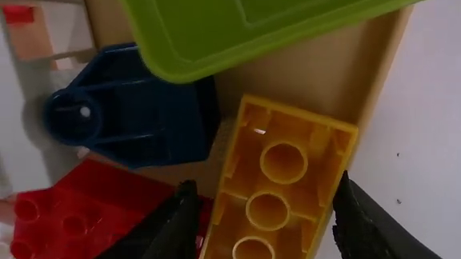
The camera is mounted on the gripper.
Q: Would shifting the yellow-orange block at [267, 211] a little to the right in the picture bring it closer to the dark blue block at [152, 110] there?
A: no
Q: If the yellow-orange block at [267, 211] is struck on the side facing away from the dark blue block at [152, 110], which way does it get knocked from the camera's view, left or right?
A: left
